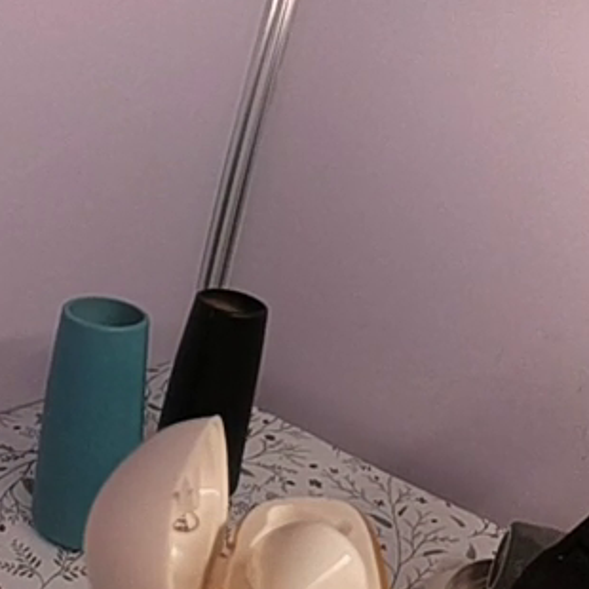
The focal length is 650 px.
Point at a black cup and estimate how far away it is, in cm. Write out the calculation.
Location: (217, 365)
Edge pixels: (170, 379), (254, 395)
Size in the image = sqrt((254 - 170)^2 + (395 - 379)^2) = 86 px
True size ≈ 8.3 cm
Depth = focal length * true size / size in the image = 650 * 8.3 / 86 = 62.7 cm
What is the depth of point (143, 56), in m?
0.70
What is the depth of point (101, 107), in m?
0.68
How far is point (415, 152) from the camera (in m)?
0.80
